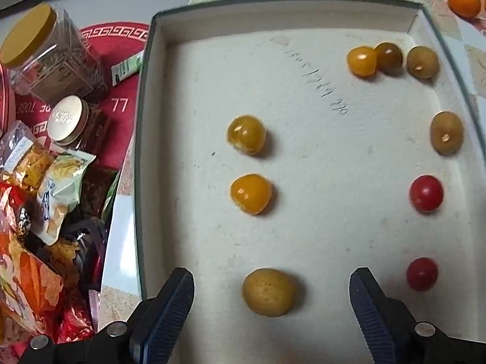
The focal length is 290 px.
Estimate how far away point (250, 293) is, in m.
0.14
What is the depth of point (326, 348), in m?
0.15
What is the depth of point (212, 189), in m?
0.17
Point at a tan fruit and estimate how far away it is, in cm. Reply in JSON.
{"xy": [267, 287], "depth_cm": 13.8}
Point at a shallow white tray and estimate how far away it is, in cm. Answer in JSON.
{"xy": [350, 145], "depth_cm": 17.5}
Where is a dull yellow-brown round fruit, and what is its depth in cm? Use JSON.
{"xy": [422, 61], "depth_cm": 16.9}
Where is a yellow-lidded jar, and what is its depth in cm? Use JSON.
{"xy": [45, 55], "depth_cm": 26.2}
